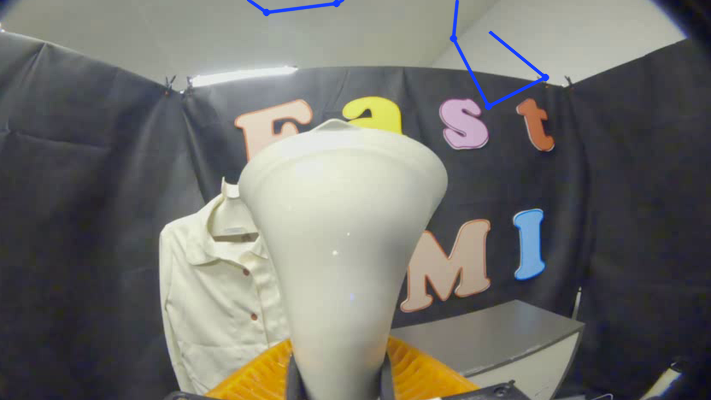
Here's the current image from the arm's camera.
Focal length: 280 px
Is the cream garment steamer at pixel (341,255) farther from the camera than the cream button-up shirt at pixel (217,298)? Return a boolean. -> false
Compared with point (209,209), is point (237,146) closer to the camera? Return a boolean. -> false
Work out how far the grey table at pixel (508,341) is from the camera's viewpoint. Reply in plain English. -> 456 mm.
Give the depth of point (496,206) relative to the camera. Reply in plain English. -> Estimated at 881 mm.
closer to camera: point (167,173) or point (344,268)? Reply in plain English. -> Point (344,268) is in front.
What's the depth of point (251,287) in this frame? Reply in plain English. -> Roughly 446 mm from the viewpoint.
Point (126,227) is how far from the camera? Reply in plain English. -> Approximately 536 mm.
